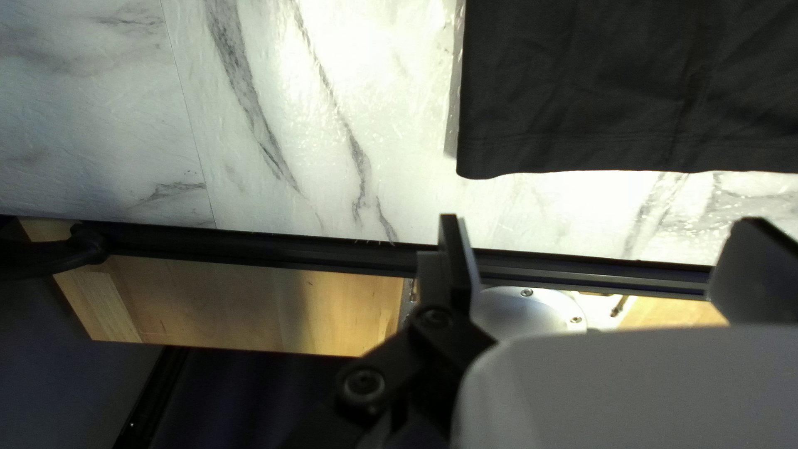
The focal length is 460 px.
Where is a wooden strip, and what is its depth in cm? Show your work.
Pixel: (250, 308)
Endpoints: (65, 294), (398, 318)
Span in pixels = √((398 - 65)² + (318 - 294)²) = 334 px
True span ≈ 28.4 cm
Distance from the camera = focal length · true span / span in pixels = 460 · 28.4 / 334 = 39.1 cm
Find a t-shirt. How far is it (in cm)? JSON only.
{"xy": [614, 91], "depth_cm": 24.3}
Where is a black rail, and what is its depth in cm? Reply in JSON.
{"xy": [274, 252], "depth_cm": 32.2}
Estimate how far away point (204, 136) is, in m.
0.272
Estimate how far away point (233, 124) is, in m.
0.267
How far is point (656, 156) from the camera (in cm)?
26.6
